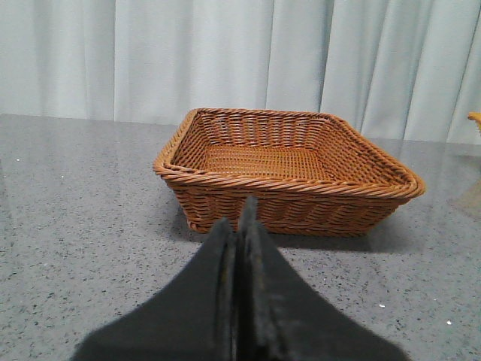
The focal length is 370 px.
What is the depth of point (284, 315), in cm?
6.7
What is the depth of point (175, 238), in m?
0.336
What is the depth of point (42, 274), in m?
0.274
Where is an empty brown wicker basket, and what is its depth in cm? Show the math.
Location: (293, 195)
Edge pixels: (153, 168), (418, 176)
Span in pixels = √((418 − 153)² + (176 − 168)²) = 265 px
Physical span ≈ 23.9 cm
Depth = focal length × physical span / span in pixels = 370 × 23.9 / 265 = 33.4 cm
